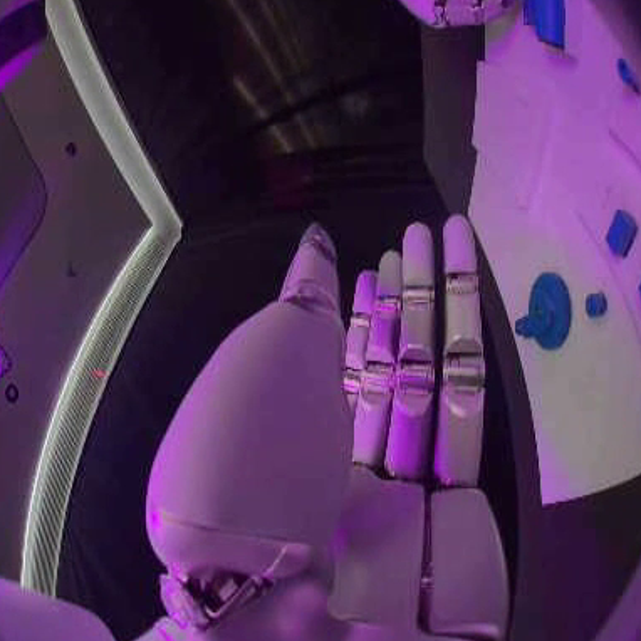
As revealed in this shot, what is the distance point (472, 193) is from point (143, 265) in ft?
5.417

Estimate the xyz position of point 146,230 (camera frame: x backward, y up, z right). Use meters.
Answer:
(-1.186, 0.492, -1.149)

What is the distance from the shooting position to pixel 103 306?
0.952 meters

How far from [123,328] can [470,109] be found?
1.692 meters

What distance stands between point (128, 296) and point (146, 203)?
51.5cm

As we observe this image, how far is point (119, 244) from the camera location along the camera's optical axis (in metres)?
1.035

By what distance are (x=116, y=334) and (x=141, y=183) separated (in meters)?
0.816

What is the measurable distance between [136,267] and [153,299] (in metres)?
0.214

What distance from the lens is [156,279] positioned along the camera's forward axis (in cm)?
125.6

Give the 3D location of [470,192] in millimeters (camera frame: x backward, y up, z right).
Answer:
(-339, 187, 277)

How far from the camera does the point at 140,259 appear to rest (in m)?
1.147

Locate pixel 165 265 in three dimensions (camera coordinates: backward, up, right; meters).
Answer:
(-1.294, 0.305, -1.049)

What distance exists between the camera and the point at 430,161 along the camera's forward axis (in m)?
0.545

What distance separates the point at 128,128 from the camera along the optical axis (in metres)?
0.950

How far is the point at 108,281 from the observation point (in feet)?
3.231

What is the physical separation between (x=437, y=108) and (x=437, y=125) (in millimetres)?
35

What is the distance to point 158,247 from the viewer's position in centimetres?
125.5

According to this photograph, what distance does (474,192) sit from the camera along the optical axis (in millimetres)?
327
